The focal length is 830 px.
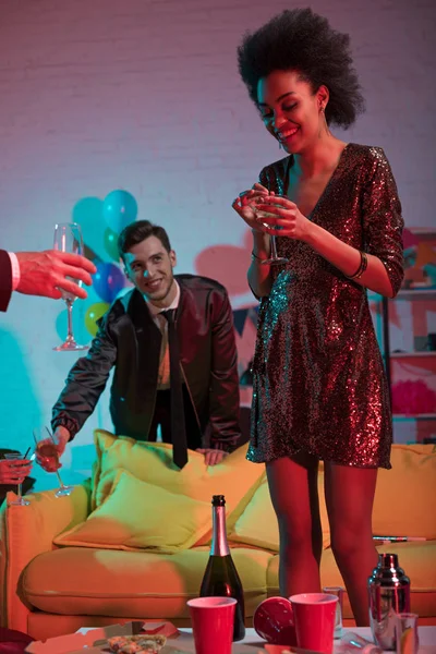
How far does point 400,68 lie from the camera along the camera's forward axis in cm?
456

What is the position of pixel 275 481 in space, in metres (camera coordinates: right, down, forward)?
(0.13, 0.36, 1.95)

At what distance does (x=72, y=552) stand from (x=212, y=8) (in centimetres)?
311

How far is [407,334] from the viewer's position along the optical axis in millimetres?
4547

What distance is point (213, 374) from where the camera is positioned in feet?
12.8

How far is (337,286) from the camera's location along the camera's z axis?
6.40 feet

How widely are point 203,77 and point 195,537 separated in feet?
8.66

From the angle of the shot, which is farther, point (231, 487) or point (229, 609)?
point (231, 487)

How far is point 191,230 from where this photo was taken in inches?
181

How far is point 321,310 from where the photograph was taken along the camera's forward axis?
1949 millimetres

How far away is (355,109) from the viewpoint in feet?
7.08

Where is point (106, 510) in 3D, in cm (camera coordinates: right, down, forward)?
(-43, 71, 324)

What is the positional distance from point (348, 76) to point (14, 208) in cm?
301

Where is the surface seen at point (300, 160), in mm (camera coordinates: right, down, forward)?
(204, -413, 2072)

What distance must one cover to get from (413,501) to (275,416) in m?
1.36

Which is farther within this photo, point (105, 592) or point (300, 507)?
point (105, 592)

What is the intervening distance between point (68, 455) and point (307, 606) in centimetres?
344

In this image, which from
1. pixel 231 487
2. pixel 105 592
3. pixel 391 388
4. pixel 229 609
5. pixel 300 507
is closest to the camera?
pixel 229 609

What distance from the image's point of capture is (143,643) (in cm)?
146

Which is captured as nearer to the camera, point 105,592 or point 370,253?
point 370,253

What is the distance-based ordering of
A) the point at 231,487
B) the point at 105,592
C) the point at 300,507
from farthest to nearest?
the point at 231,487
the point at 105,592
the point at 300,507

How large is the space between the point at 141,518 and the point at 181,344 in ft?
3.13

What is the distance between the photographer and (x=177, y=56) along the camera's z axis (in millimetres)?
4656
